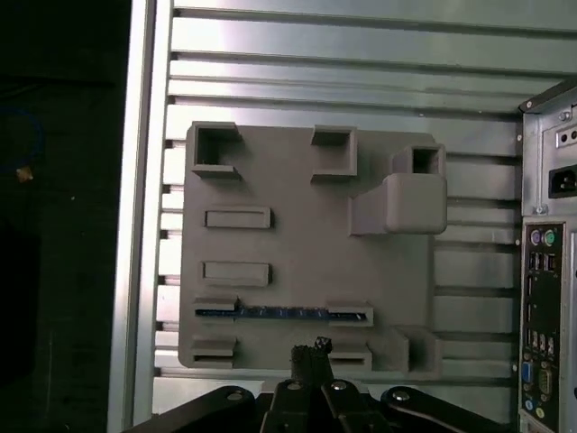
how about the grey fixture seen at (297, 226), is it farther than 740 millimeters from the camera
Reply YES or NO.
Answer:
NO.
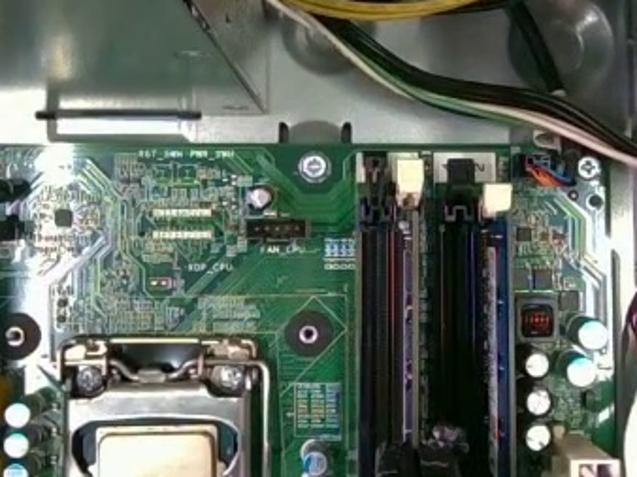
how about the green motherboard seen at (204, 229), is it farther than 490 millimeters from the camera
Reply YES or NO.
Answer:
NO.
